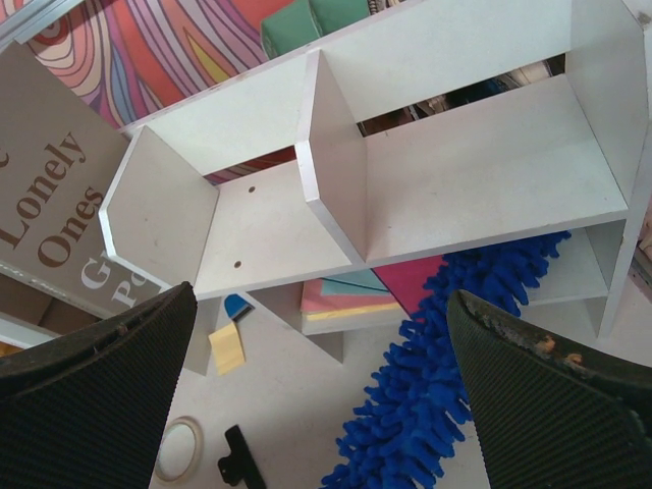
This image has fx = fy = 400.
For this frame, decide whether the end effector is aligned with the divider located at [331, 147] to within 2 centimetres.

No

Along the direction of approach, how far does the divider located at [331, 147] lie ahead of the tips?

Around 17.0 centimetres

